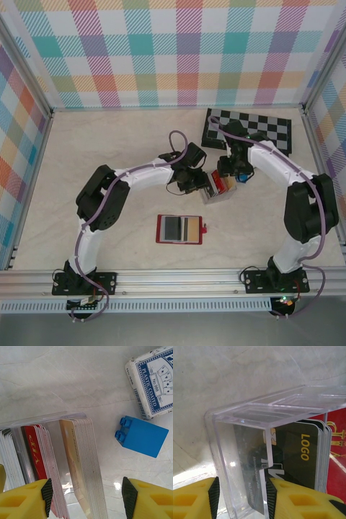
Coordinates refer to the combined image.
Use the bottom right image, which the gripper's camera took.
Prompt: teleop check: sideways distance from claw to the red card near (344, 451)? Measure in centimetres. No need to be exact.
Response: It's 6 centimetres to the right.

